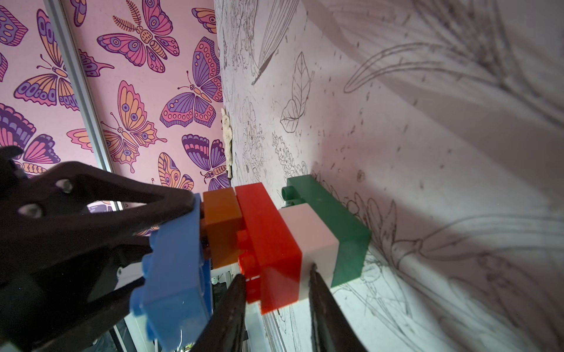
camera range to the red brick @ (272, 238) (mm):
95
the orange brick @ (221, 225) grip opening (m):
0.02
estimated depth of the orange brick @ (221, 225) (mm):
105
